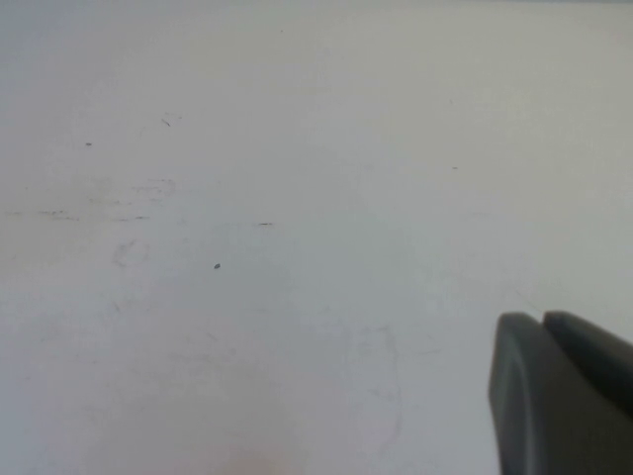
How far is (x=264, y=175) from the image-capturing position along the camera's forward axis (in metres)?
0.421

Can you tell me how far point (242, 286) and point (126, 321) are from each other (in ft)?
0.214

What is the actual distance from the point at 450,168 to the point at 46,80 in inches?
13.87

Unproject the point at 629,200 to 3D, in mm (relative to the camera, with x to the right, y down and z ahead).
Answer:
(208, -29, 391)

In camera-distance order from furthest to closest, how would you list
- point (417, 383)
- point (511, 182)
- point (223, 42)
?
point (223, 42) → point (511, 182) → point (417, 383)

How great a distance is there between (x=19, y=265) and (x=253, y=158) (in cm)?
17.0

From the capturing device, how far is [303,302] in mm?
329

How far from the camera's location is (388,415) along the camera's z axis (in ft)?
0.882

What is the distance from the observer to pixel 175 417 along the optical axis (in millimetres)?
271

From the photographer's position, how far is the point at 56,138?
461 millimetres

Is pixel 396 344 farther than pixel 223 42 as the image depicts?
No

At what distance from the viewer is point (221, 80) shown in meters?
0.518

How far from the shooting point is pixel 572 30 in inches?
22.83

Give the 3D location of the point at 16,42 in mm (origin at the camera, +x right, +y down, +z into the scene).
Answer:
(-278, -193, 573)

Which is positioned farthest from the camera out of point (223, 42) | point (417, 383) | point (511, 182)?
point (223, 42)

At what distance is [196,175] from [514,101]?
264 millimetres

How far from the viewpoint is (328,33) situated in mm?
577

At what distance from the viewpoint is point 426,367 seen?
29.0 centimetres

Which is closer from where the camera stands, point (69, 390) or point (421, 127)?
point (69, 390)

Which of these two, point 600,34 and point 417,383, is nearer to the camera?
point 417,383

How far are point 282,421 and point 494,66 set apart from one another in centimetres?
39.4

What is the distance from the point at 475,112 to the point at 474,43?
0.122m

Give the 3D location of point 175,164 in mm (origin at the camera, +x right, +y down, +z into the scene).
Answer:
(-96, -57, 431)
